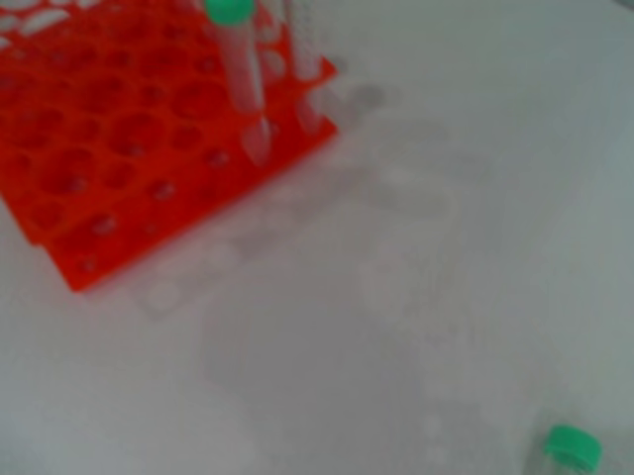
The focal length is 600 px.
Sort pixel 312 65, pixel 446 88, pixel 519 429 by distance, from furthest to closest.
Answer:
pixel 446 88
pixel 312 65
pixel 519 429

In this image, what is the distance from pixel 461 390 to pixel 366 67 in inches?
7.82

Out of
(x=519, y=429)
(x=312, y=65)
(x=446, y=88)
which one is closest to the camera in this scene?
(x=519, y=429)

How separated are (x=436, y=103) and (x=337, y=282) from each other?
5.01 inches

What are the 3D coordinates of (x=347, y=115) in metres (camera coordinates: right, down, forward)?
(0.013, -0.069, 0.335)

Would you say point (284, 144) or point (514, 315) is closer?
point (514, 315)

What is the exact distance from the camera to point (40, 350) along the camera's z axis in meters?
0.264

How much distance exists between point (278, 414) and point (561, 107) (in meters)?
0.226

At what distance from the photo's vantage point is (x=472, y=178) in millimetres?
309

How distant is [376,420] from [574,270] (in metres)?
0.117

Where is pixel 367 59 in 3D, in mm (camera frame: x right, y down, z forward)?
(26, -108, 361)

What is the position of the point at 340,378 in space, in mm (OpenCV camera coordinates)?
(7, 59, 253)

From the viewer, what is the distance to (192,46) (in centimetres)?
30.9

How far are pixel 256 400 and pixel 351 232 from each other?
9.3 cm

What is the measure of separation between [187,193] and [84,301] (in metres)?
0.070

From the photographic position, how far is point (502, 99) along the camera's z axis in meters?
0.338

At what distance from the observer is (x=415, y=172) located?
0.312 m

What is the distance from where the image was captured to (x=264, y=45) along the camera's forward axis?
11.70 inches

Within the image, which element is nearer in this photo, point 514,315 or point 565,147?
point 514,315

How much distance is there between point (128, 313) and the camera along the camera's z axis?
0.893 ft

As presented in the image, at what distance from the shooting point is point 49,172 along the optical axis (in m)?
0.273

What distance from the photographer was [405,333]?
26.4 cm
